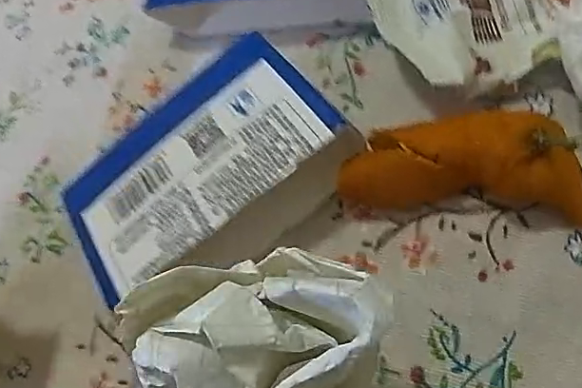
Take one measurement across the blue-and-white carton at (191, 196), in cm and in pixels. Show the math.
True span ~ 9.0 cm
Edge pixels: (94, 279), (317, 90)
Apparent span = sqrt((317 - 94)**2 + (279 - 90)**2) = 292 px
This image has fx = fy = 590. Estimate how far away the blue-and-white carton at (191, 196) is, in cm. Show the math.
Distance = focal length * true span / apparent span = 590 * 9.0 / 292 = 18.2 cm
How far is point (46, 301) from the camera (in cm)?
22.1
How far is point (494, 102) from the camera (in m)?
0.167
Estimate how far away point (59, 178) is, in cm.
23.9
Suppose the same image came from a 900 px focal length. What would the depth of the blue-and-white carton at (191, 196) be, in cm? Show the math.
Distance = focal length * true span / apparent span = 900 * 9.0 / 292 = 27.7 cm
